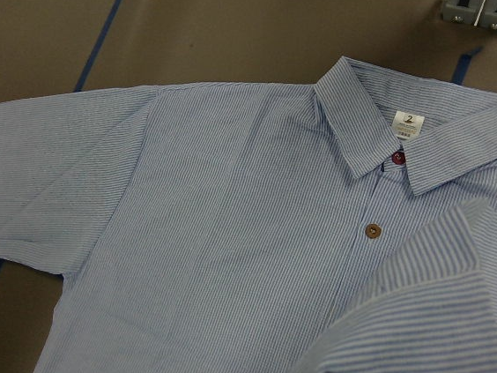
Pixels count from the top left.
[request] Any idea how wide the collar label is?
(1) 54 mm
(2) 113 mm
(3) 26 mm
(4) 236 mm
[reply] (3) 26 mm
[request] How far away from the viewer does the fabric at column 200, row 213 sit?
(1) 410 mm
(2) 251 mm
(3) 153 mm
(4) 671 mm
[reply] (1) 410 mm
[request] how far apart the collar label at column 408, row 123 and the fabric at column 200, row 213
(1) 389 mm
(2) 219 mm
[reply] (2) 219 mm
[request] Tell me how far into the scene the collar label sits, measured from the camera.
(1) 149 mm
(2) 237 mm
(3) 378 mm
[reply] (3) 378 mm
